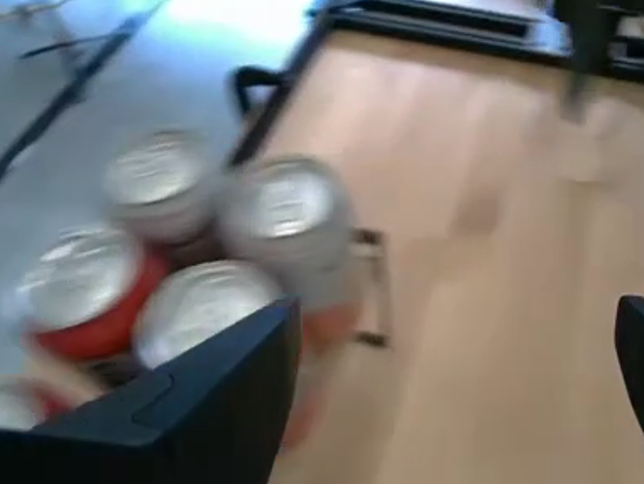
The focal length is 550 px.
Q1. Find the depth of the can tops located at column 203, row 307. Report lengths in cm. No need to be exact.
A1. about 24cm

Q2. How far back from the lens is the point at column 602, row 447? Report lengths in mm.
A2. about 429mm

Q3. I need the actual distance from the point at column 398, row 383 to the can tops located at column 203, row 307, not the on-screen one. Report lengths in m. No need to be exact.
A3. about 0.29m

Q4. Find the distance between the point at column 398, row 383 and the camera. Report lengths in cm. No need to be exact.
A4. about 48cm

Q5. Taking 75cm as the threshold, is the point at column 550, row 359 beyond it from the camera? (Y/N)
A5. N

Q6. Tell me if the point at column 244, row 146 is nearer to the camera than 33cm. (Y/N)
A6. N

